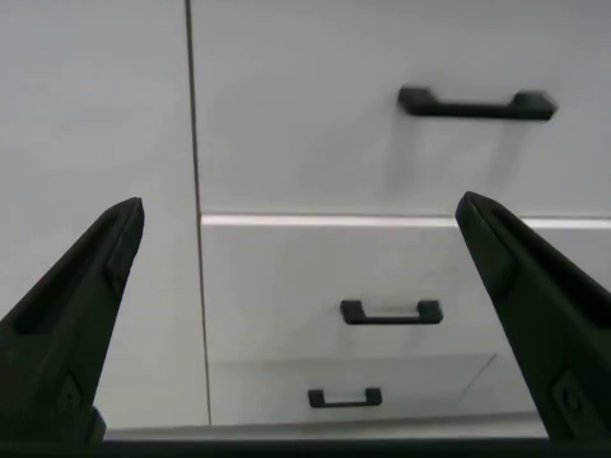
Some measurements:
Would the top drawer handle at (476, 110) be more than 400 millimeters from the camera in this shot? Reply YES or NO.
NO.
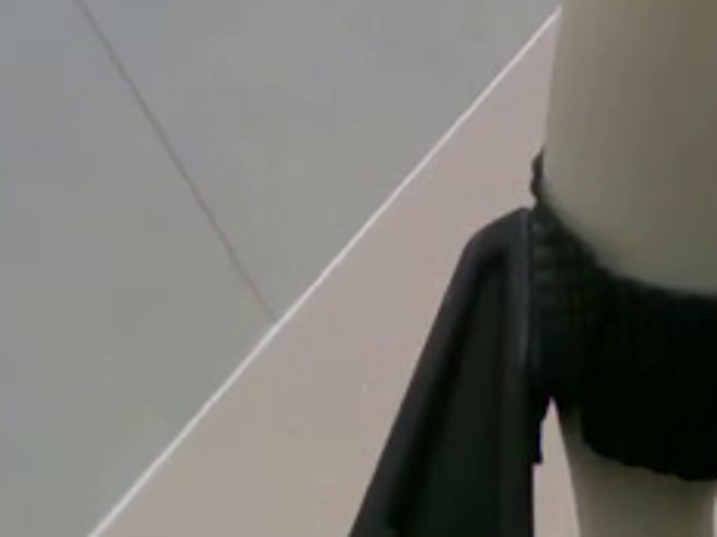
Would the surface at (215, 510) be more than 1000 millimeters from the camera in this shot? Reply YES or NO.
NO.
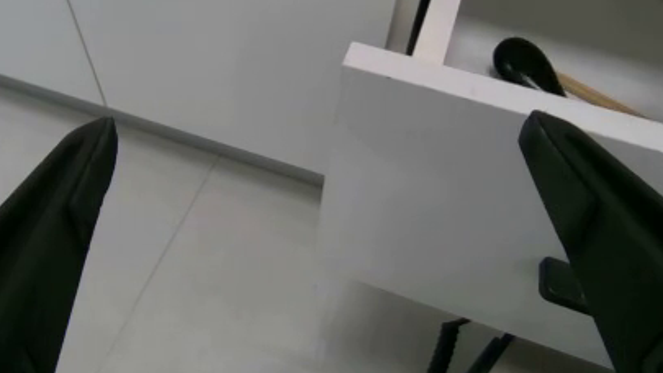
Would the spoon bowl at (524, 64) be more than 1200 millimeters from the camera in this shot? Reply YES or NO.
NO.
